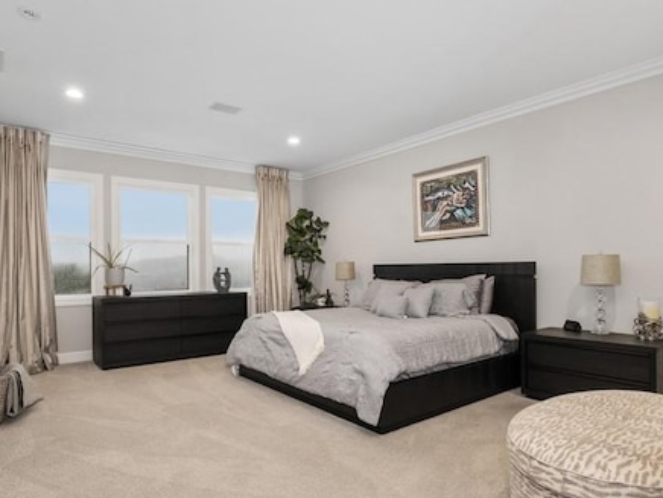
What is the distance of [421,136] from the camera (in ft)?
17.0

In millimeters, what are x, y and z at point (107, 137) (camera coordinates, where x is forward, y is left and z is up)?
(5010, 2580, 1266)

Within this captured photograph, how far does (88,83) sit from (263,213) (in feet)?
10.2

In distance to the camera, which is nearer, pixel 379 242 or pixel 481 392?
pixel 481 392

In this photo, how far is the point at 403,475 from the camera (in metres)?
2.28

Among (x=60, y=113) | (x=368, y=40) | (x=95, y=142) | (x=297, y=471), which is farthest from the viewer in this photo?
(x=95, y=142)

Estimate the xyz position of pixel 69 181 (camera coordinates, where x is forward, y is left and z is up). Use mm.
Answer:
(4957, 3016, 763)

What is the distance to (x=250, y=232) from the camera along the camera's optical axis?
21.1ft

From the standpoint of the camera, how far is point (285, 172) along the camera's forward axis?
6.70 metres

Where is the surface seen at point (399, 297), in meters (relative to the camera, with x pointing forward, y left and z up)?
(4.37, -0.65, -0.48)

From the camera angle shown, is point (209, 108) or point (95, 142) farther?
point (95, 142)

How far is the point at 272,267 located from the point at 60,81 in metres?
3.56

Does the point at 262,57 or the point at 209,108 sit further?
the point at 209,108

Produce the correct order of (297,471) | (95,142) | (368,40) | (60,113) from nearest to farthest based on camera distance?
(297,471) → (368,40) → (60,113) → (95,142)

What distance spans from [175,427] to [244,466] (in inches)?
32.4

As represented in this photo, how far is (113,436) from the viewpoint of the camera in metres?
2.75

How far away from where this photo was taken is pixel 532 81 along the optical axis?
384 centimetres

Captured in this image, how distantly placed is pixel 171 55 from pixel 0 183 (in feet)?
8.61

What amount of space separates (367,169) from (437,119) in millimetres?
1417

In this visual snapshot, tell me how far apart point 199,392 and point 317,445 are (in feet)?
5.00

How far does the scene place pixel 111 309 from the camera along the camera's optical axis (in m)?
4.63

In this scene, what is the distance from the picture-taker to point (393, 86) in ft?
12.6

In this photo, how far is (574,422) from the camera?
1.79 meters
